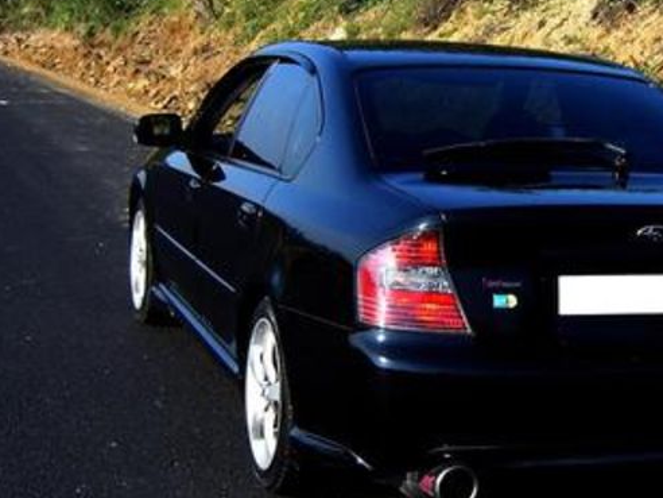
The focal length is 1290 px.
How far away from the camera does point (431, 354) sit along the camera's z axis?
346 cm

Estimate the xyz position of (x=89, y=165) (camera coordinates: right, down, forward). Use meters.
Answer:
(-2.22, -0.77, 12.30)

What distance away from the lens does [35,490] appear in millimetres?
4305

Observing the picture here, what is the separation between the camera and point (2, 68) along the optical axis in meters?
28.8

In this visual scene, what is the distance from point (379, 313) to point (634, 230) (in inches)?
29.1

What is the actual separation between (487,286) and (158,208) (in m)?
2.98

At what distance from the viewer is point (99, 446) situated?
4.74 metres

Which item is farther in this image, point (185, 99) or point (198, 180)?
point (185, 99)

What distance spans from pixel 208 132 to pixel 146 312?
1.14m

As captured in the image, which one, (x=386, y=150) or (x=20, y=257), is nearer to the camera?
(x=386, y=150)

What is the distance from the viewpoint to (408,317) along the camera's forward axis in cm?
350

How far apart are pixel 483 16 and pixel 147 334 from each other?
941 cm

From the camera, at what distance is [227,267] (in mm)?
4811

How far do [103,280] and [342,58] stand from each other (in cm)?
320

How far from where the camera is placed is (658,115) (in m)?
4.51

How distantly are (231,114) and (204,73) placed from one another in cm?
1646

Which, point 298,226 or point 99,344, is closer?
point 298,226

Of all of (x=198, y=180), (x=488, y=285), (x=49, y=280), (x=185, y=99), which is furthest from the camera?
(x=185, y=99)

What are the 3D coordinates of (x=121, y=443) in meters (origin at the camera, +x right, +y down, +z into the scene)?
(-0.75, 0.70, 4.76)

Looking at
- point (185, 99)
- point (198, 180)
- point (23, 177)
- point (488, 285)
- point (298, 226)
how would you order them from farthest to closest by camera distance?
point (185, 99)
point (23, 177)
point (198, 180)
point (298, 226)
point (488, 285)

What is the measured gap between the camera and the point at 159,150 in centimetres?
647

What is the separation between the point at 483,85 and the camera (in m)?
4.52

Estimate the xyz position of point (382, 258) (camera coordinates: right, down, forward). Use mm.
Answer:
(140, 26, 3558)
